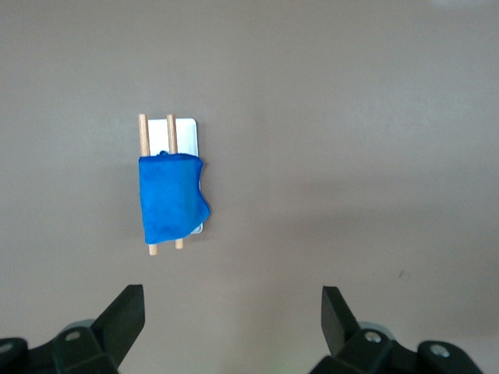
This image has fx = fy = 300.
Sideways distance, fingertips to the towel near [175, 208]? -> 0.125 meters left.
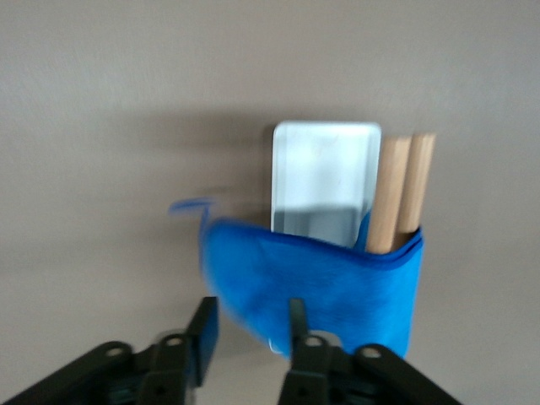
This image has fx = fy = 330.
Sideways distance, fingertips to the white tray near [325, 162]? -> 0.061 meters right.
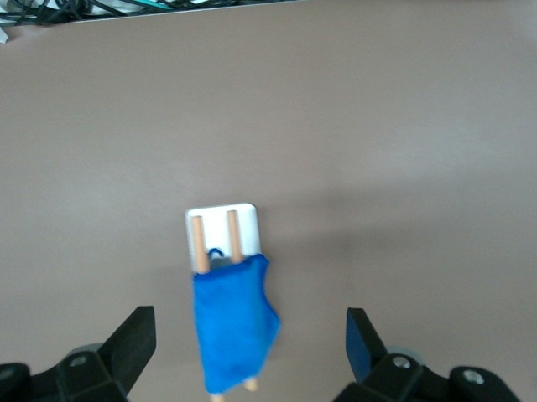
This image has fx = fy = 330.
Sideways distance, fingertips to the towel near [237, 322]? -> 0.032 meters left.
